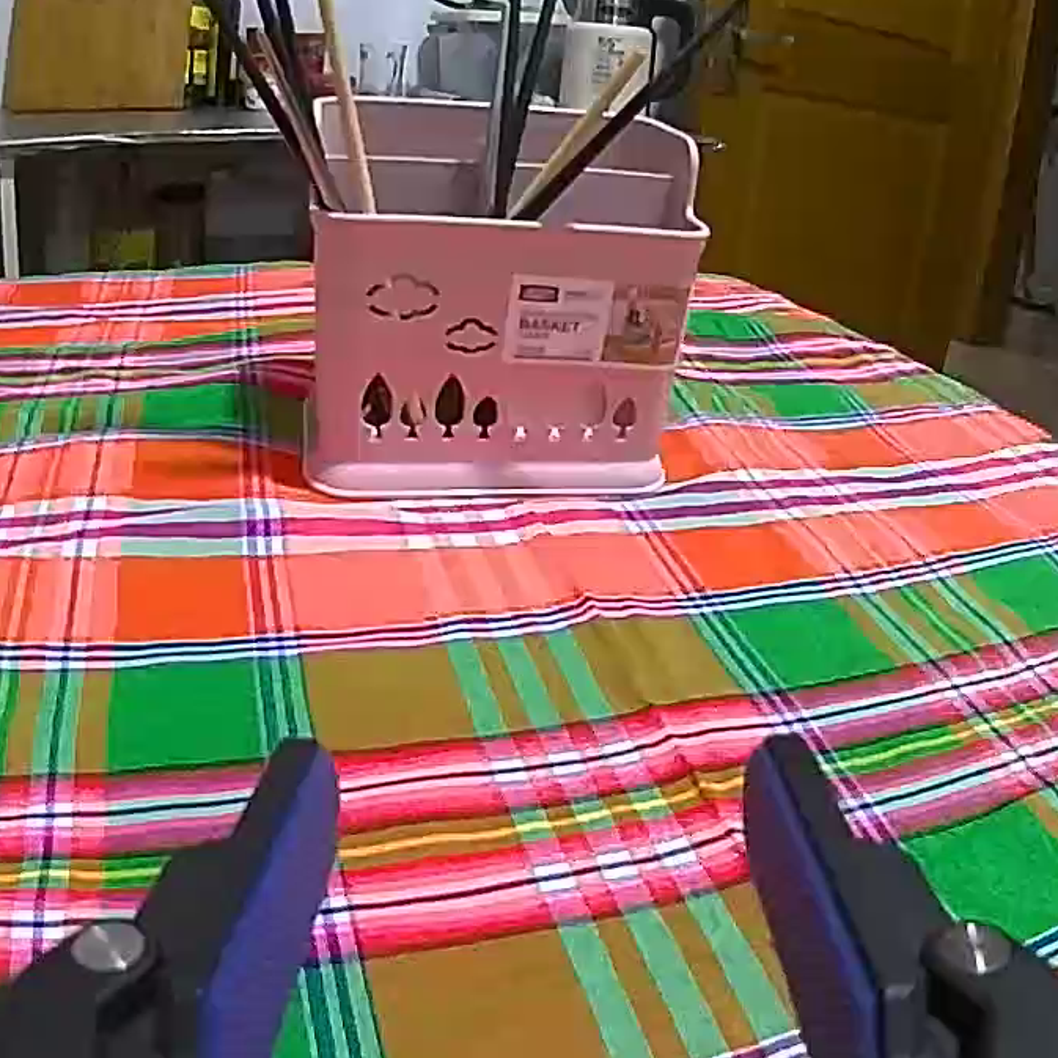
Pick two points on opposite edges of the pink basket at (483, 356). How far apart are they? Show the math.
True size: about 13.7 cm
Edge pixels: (315, 295), (686, 307)
Size in the image = sqrt((686 - 315)^2 + (307 - 295)^2) = 371 px
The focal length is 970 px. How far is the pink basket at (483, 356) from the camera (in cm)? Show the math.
Depth = focal length * true size / size in the image = 970 * 13.7 / 371 = 35.8 cm
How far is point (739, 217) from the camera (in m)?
1.701
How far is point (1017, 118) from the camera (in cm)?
294.7
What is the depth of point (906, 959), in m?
0.074
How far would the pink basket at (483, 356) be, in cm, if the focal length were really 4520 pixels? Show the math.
Depth = focal length * true size / size in the image = 4520 * 13.7 / 371 = 166.9 cm
